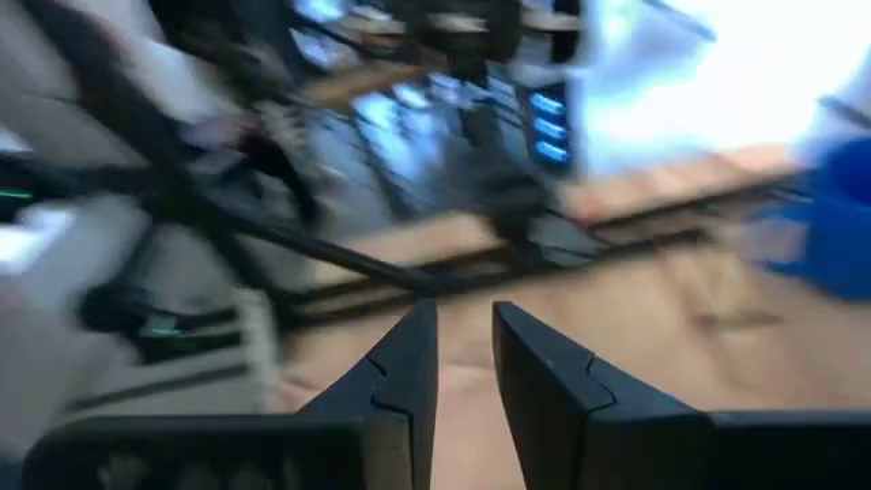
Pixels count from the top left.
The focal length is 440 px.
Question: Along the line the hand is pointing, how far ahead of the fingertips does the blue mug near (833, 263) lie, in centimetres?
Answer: roughly 18.2 centimetres

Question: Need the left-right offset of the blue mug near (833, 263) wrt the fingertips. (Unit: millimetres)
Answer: 264 millimetres right

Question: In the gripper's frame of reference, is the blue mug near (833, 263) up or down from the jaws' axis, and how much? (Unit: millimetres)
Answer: 61 millimetres down

